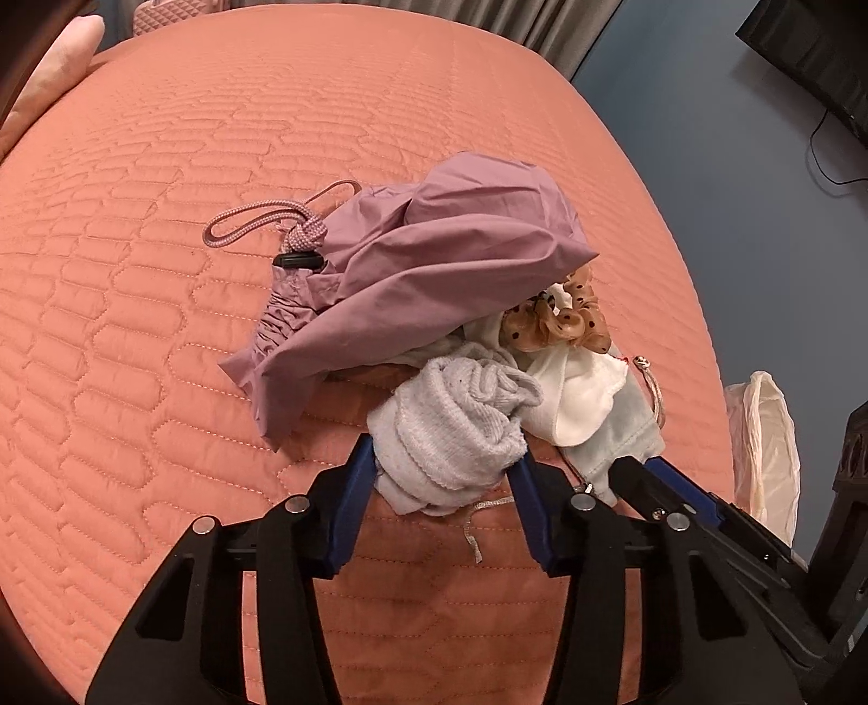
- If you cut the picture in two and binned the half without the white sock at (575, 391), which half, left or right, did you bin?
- left
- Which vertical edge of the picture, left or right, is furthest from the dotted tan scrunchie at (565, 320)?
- left
